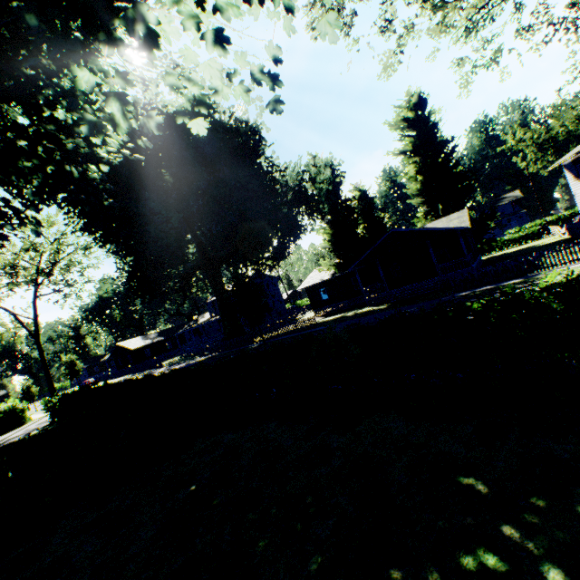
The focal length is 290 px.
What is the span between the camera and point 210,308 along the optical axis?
180 ft

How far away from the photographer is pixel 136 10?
4250mm

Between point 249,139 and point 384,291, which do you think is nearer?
point 249,139

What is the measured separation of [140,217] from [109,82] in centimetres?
1921

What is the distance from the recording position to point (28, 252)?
31469 mm

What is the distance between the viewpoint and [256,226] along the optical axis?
28.8 metres

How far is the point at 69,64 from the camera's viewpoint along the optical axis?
7.09 m

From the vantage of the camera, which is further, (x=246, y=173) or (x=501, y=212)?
(x=501, y=212)

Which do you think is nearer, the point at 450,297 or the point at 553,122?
the point at 450,297

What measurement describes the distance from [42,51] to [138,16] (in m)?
4.62

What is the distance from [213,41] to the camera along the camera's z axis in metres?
4.81

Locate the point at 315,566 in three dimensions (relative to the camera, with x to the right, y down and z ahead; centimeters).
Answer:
(35, 371, 389)

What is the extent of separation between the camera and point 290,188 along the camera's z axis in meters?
34.8

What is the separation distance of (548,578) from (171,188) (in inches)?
1233

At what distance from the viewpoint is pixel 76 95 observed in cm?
769

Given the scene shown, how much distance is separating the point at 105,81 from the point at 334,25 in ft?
20.7

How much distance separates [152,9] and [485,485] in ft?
29.7

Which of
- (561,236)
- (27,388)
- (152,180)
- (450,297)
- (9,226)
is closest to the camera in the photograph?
(9,226)

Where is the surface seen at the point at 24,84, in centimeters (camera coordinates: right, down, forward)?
(-577, -445, 629)

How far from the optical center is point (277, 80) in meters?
6.00

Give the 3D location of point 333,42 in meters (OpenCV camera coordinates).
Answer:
(0.84, -4.83, 5.66)

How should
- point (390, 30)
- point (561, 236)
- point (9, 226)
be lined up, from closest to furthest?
point (9, 226) → point (390, 30) → point (561, 236)

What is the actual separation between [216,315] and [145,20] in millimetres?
50277
